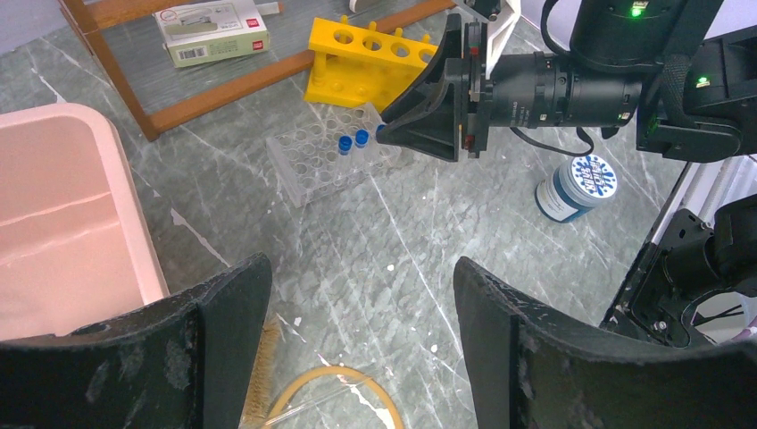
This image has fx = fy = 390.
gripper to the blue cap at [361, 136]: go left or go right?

left

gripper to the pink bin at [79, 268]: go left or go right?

left

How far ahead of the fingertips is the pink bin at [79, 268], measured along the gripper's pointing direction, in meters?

0.10 m

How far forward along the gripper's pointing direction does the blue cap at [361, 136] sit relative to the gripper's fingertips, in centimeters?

22 cm

